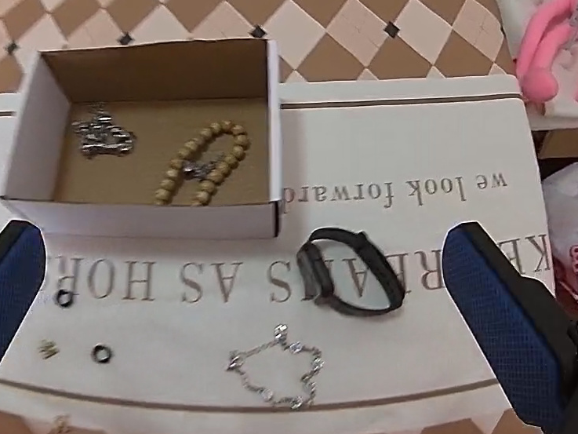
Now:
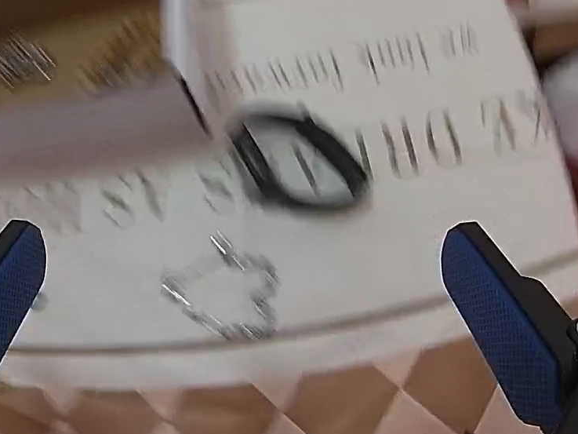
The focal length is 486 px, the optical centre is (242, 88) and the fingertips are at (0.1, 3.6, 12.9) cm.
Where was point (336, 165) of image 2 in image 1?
[381, 280]
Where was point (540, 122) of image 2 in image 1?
[542, 255]
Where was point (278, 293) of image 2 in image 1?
[320, 375]
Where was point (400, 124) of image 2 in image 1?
[434, 247]
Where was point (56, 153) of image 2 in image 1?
[139, 235]
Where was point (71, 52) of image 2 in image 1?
[155, 139]
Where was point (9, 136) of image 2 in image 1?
[101, 221]
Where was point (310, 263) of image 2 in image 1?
[349, 354]
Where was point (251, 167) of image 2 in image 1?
[314, 275]
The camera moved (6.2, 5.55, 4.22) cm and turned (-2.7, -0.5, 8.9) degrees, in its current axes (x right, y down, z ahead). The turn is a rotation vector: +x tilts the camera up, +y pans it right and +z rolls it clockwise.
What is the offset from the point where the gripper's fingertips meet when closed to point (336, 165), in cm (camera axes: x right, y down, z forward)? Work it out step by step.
Same point in image 1: (381, 280)
Lens distortion: too large to triangulate
Depth by eye ~ 26.0 cm
Right of the camera ~ 5.2 cm
Down from the camera ~ 4.2 cm
From the fingertips = (right, down, depth) - fingertips = (5.2, 4.2, 26.0) - (0.1, 3.6, 12.9) = (5.1, 0.6, 13.1) cm
Between the fingers? no
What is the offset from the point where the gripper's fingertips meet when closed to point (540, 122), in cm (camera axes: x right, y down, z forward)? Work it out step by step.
Same point in image 1: (542, 255)
Lens distortion: too large to triangulate
Depth by eye ~ 25.9 cm
Right of the camera ~ 18.5 cm
Down from the camera ~ 2.1 cm
From the fingertips = (right, down, depth) - fingertips = (18.5, 2.1, 25.9) - (0.1, 3.6, 12.9) = (18.4, -1.5, 13.0) cm
Between the fingers? no
